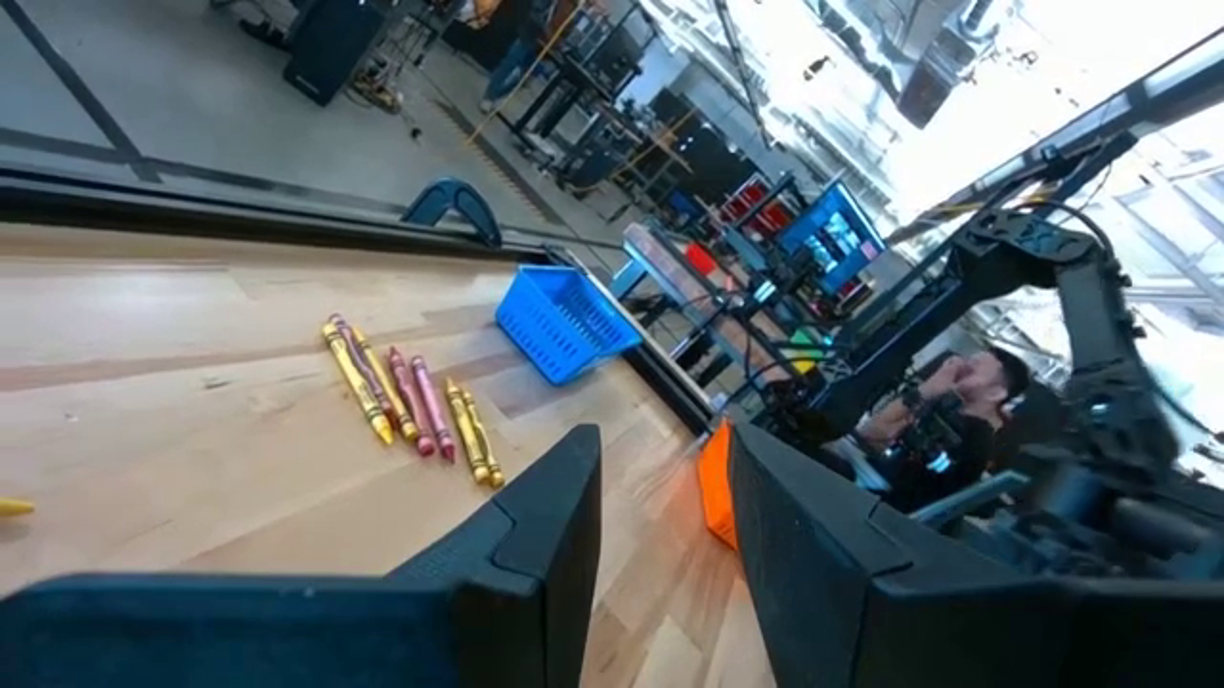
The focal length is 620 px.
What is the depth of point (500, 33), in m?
4.658
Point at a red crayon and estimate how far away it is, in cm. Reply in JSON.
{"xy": [393, 356], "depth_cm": 40.9}
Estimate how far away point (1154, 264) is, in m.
3.486
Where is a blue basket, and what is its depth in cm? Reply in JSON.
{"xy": [559, 318], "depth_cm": 54.7}
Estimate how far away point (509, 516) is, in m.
0.069
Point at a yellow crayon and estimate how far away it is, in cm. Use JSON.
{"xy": [333, 337], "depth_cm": 37.7}
